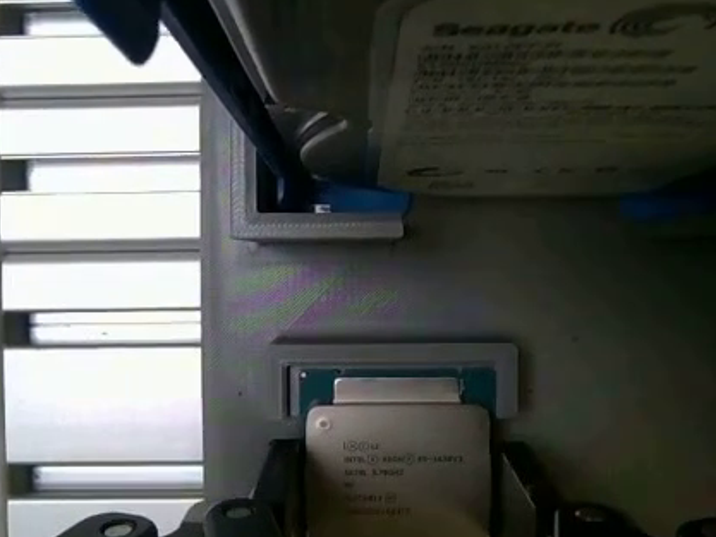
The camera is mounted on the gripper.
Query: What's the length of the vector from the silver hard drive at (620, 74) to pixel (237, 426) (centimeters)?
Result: Roughly 12.7 centimeters
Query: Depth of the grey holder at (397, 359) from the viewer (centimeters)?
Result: Roughly 15.5 centimeters
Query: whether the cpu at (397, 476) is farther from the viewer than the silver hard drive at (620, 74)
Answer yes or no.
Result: Yes
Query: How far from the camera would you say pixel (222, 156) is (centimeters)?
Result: Roughly 16.7 centimeters
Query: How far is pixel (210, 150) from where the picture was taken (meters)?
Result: Roughly 0.168 meters
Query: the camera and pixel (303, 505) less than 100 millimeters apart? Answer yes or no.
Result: No
